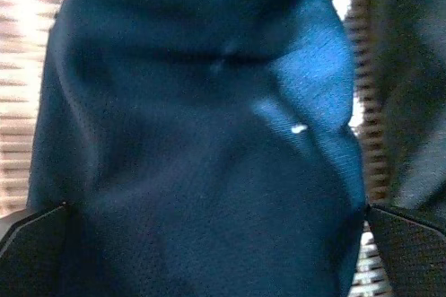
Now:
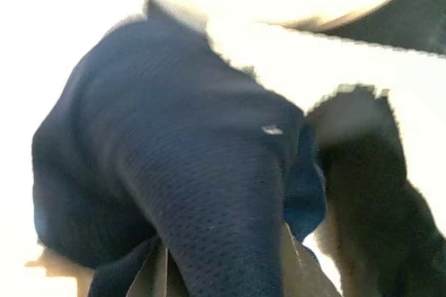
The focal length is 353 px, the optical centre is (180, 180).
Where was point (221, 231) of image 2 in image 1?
moved
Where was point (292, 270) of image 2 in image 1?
on the gripper
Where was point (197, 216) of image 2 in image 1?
moved
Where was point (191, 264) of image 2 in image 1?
moved
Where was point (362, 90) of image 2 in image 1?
out of view
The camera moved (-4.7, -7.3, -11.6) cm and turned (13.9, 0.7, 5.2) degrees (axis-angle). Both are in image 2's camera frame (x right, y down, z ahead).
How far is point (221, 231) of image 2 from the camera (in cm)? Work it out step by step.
Same point in image 1: it moved, so can't triangulate
Depth ~ 7.8 cm
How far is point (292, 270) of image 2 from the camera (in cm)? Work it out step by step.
Same point in image 1: it moves with the camera, so can't triangulate
Depth ~ 8.0 cm
